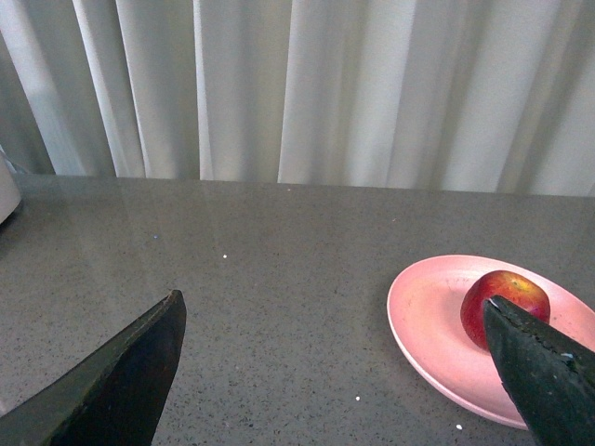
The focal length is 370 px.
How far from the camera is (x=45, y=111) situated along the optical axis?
677 mm

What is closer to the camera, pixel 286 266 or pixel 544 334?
pixel 544 334

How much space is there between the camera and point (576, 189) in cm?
70.2

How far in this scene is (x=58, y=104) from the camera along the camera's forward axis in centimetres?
66.5

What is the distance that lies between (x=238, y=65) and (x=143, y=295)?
0.404 metres

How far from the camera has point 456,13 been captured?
55.9 centimetres

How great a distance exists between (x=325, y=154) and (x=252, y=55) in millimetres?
218

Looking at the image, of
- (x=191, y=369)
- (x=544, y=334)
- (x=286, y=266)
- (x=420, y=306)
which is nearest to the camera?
(x=544, y=334)

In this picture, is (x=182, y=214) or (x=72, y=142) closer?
(x=182, y=214)

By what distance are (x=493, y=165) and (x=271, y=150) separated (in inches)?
16.34

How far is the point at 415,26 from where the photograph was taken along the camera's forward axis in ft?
1.822

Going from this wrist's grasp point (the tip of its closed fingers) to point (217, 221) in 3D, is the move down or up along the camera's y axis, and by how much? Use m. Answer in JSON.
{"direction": "up", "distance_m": 0.033}

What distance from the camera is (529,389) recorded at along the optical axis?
8.2cm

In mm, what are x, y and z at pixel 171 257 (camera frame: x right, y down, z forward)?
(-177, 41, 525)

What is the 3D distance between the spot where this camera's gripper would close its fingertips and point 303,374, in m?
0.286

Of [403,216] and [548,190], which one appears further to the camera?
[548,190]

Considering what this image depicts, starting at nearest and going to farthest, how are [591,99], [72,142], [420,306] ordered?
1. [420,306]
2. [591,99]
3. [72,142]

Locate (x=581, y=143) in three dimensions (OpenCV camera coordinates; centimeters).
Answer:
(50.4, -15.1, 65.0)

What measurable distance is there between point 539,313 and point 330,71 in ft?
1.553

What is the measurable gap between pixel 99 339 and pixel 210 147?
0.402 meters

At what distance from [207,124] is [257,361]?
1.464 ft

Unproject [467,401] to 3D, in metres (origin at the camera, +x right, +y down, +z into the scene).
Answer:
(0.143, 0.145, 0.308)

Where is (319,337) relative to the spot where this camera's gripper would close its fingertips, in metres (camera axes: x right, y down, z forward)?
(0.015, 0.096, 0.299)

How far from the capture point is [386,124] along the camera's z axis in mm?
644

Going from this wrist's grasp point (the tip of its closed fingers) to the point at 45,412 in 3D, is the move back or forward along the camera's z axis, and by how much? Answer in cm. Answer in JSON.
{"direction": "back", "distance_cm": 4.1}

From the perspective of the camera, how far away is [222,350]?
15.12 inches

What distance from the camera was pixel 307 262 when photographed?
515 millimetres
